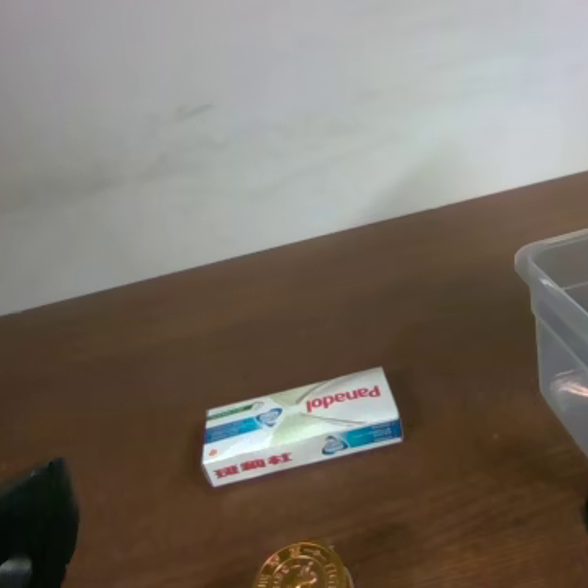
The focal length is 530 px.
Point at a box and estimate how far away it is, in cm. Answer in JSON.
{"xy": [301, 428], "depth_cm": 32.5}
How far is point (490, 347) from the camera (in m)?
0.394
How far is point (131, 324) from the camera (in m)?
0.548
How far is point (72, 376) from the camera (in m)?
0.486
